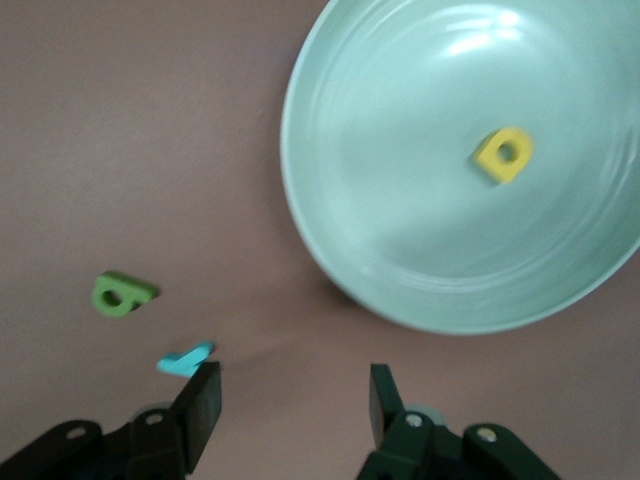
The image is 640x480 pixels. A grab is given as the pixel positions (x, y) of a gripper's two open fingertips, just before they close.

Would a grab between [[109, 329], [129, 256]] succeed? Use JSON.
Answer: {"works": true}

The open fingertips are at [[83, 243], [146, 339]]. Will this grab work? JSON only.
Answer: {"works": true}

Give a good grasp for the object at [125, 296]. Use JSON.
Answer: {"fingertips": [[116, 328], [135, 262]]}

